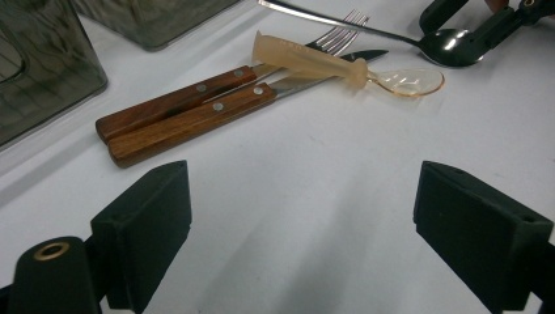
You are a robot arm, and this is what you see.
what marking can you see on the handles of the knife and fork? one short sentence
they have a wood grain with round silver rivets.
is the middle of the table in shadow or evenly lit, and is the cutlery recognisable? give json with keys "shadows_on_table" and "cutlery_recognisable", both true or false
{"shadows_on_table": true, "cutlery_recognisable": true}
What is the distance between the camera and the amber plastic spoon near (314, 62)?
188 mm.
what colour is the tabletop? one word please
white
